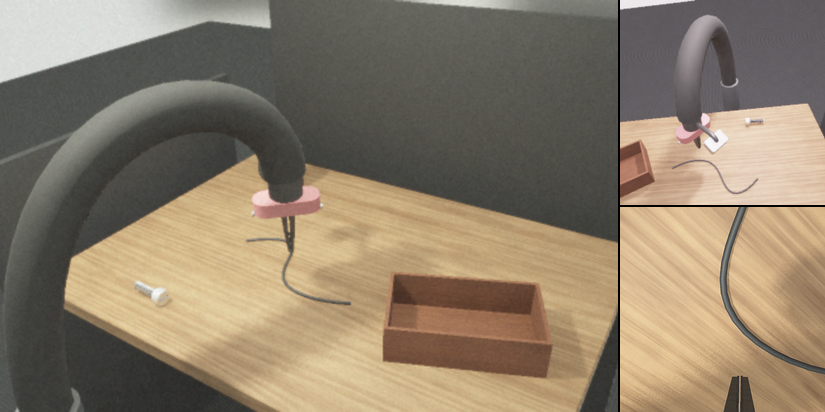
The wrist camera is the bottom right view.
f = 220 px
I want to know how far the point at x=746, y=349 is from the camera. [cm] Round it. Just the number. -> 23
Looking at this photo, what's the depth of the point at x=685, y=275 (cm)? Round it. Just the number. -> 21
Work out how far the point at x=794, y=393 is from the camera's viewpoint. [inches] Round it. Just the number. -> 10
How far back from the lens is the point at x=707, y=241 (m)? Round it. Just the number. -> 0.19
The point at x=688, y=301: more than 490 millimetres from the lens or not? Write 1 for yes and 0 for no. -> 0
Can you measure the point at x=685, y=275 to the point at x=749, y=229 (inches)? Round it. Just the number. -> 3
